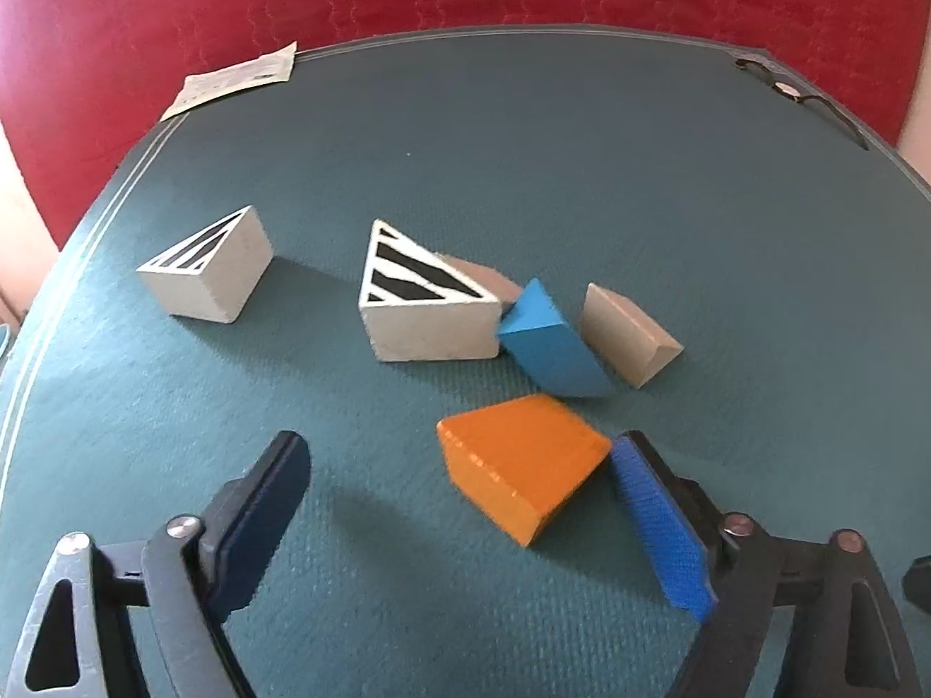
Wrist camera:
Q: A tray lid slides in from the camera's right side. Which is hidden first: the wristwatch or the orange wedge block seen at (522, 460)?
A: The wristwatch.
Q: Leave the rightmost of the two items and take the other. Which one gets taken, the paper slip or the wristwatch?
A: The paper slip.
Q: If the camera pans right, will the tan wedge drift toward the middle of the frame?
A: Yes.
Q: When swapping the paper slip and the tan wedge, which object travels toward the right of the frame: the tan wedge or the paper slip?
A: The paper slip.
